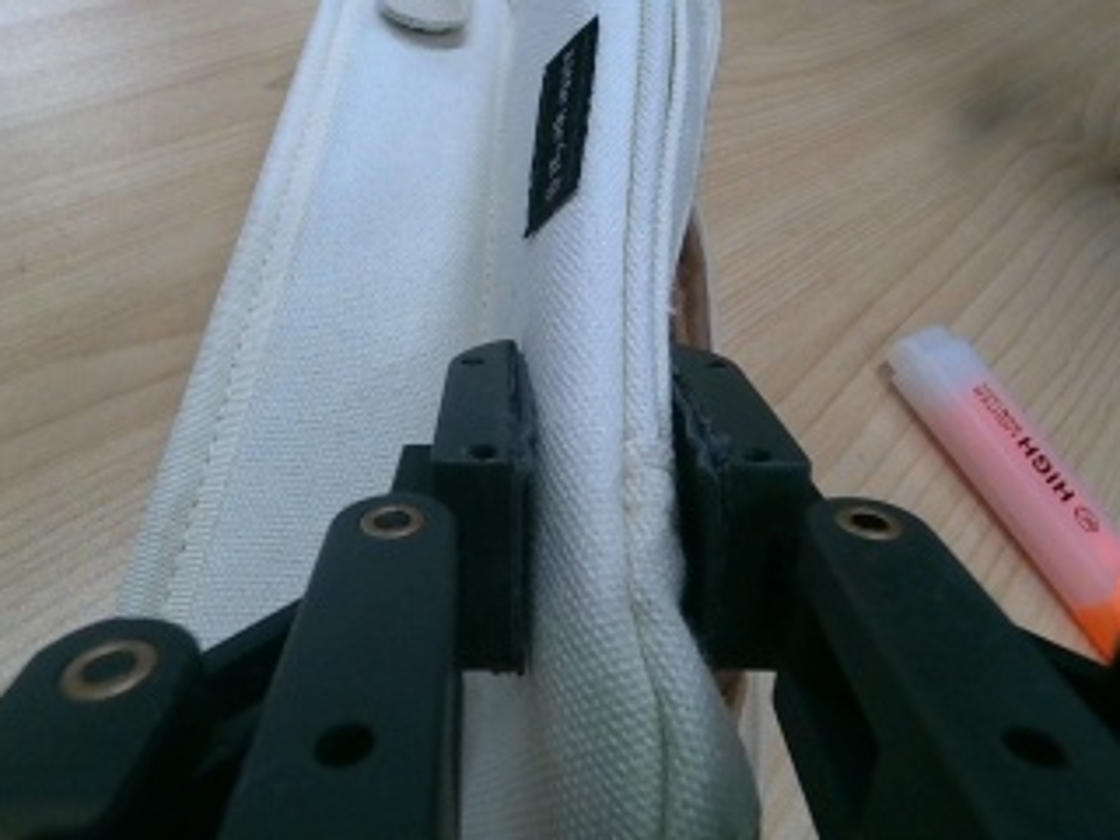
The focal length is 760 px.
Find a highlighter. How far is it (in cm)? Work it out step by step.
Position in the image: (1114, 589)
Edge pixels: (1003, 519), (1067, 464)
Size in the image = sqrt((1067 - 1003)**2 + (519 - 464)**2) = 84 px
Real size ~ 2.2 cm
Distance = focal length * real size / size in the image = 760 * 2.2 / 84 = 19.9 cm
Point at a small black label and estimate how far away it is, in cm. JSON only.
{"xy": [561, 127], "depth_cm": 13.0}
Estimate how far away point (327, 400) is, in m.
0.161
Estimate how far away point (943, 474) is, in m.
0.206
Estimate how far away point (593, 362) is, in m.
0.099
